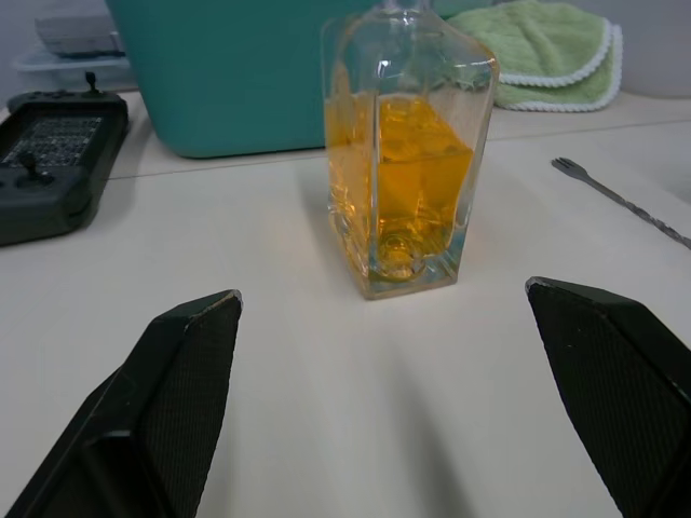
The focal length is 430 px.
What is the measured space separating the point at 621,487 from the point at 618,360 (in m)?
0.021

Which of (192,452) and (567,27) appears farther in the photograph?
(567,27)

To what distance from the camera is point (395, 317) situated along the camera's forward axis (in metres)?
0.214

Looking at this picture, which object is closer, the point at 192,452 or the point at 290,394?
the point at 192,452

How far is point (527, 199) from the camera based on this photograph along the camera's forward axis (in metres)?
0.305

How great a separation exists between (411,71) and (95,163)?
0.243 metres

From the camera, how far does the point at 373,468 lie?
0.151m

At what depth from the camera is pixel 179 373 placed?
6.6 centimetres

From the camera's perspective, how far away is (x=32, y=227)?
253 millimetres

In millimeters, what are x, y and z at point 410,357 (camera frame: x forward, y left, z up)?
(192, -30, -47)

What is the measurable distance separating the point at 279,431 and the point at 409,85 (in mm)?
149

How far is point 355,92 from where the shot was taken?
7.64 inches

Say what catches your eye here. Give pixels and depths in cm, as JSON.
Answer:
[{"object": "square bottle", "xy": [407, 146], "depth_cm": 18.6}]

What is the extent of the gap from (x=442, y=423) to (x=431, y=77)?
0.461 ft

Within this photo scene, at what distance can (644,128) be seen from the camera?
0.412 meters

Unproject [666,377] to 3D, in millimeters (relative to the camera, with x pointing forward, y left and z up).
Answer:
(60, -46, -18)

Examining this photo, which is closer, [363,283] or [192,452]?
[192,452]

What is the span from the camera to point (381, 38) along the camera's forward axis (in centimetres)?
18.5
